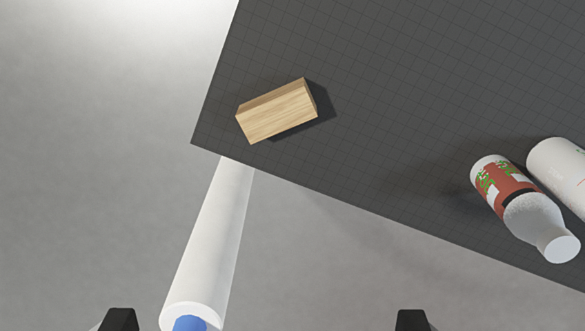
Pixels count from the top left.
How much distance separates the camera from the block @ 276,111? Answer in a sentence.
The block @ 276,111 sits 15.9 inches from the camera.
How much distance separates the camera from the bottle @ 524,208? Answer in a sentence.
The bottle @ 524,208 sits 14.7 inches from the camera.
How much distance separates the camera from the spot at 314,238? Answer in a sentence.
The spot at 314,238 sits 58.6 inches from the camera.
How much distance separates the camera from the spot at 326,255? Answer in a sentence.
The spot at 326,255 sits 60.0 inches from the camera.
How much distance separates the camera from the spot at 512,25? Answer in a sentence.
The spot at 512,25 sits 15.7 inches from the camera.
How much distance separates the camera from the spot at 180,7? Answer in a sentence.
The spot at 180,7 sits 44.5 inches from the camera.
